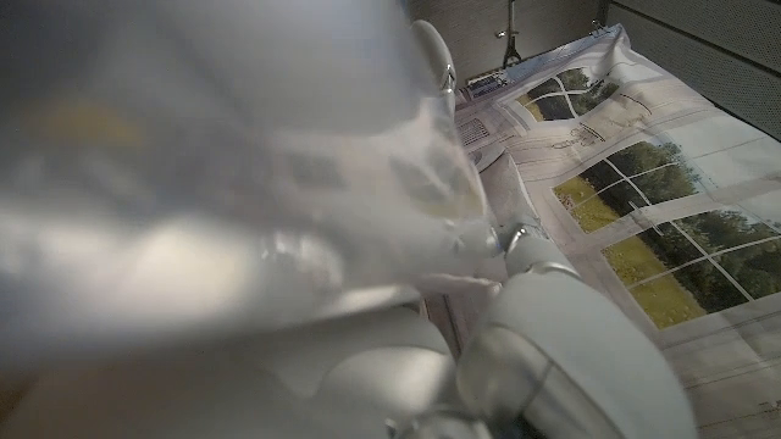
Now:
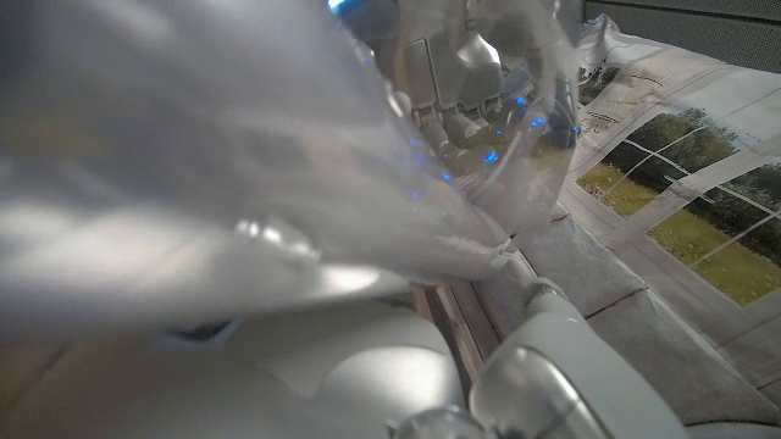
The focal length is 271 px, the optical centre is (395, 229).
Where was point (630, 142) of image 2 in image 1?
[609, 162]
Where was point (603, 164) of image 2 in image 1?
[580, 177]
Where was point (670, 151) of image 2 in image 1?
[640, 180]
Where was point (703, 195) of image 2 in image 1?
[656, 227]
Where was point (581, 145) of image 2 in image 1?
[566, 155]
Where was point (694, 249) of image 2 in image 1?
[636, 273]
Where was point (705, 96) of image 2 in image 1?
[685, 134]
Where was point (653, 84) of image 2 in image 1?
[644, 110]
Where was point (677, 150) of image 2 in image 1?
[647, 180]
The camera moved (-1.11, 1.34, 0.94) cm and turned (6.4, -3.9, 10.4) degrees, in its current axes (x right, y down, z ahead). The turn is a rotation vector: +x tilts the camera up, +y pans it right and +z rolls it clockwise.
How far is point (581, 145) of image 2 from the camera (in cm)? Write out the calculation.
Same point in image 1: (566, 155)
Lens distortion: small
Without the rotation = (566, 155) rotated by (-6.4, 3.9, -10.4) degrees = (573, 153)
Shift in x = 573 − 581 = -8 px, too small to triangulate
Depth ≈ 68.6 cm
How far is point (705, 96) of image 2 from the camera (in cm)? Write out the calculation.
Same point in image 1: (685, 134)
Lens distortion: small, but non-square pixels can throw off triangulation
Depth ≈ 57.0 cm
